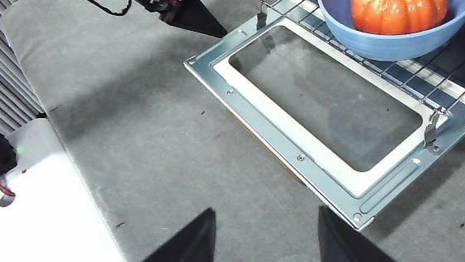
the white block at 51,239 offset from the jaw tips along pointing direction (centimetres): 22.3
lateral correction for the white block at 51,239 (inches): left by 8.9
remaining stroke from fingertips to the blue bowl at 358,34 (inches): 8.3
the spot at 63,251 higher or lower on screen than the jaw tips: lower
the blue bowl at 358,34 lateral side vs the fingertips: right
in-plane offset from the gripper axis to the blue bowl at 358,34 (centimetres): right by 7.6, then up by 3.3
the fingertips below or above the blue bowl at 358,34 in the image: below
